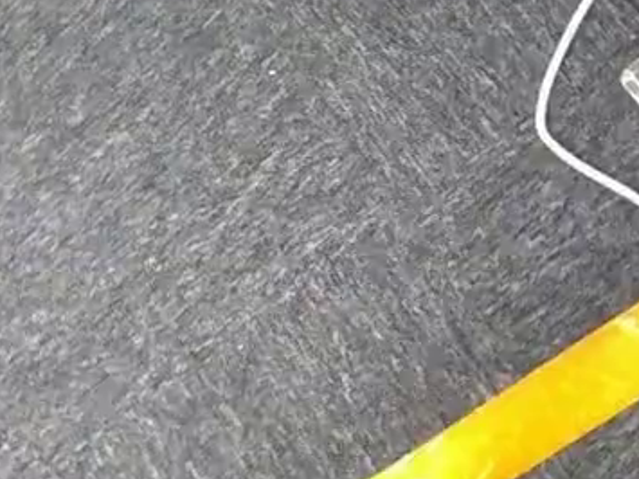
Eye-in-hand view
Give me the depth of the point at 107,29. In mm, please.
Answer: about 773 millimeters
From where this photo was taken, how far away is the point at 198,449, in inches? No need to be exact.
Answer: about 28 inches
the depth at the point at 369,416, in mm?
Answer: about 651 millimeters
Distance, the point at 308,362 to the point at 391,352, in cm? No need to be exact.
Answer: about 8 centimeters
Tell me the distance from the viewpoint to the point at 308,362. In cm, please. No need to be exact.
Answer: about 67 centimeters
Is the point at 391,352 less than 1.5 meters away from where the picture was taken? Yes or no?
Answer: yes
